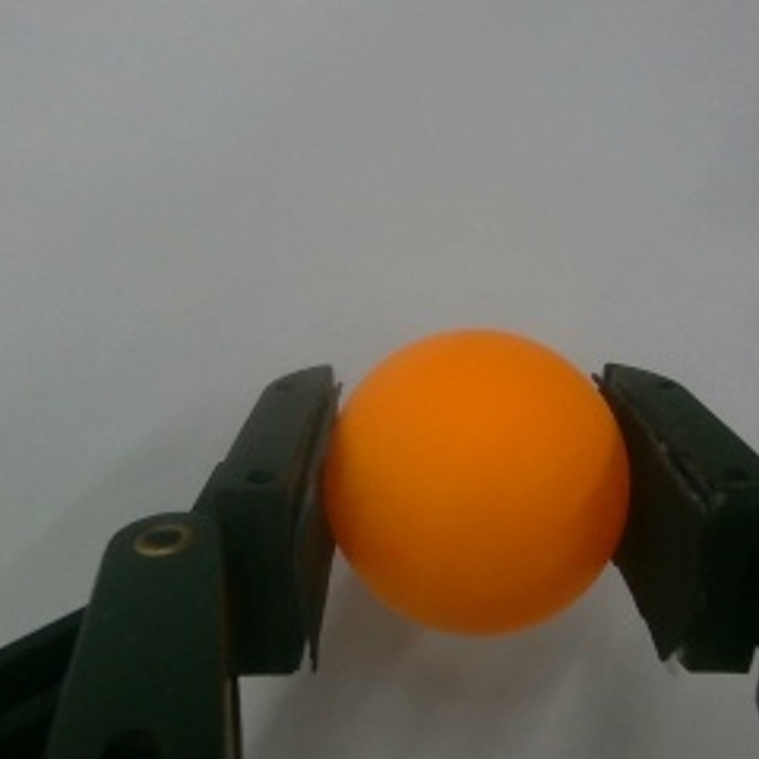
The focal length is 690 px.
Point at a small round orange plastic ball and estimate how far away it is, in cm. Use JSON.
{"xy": [479, 466], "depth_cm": 6.6}
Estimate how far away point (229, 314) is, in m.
0.149
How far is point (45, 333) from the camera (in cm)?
14.1
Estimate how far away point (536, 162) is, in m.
0.184
